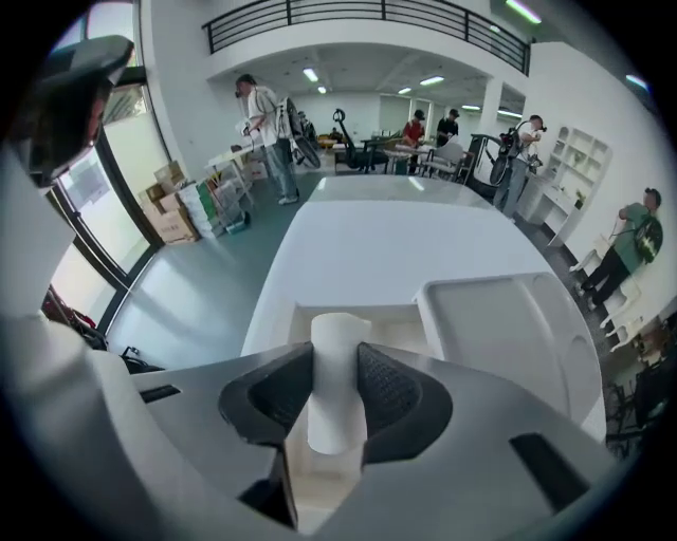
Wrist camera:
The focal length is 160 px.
* **measured depth of the point at (416, 128):** 1.99 metres
* **the point at (374, 145) range from camera:** 1.60 metres
* **Euclidean the point at (416, 128)–the point at (374, 145):** 1.27 metres
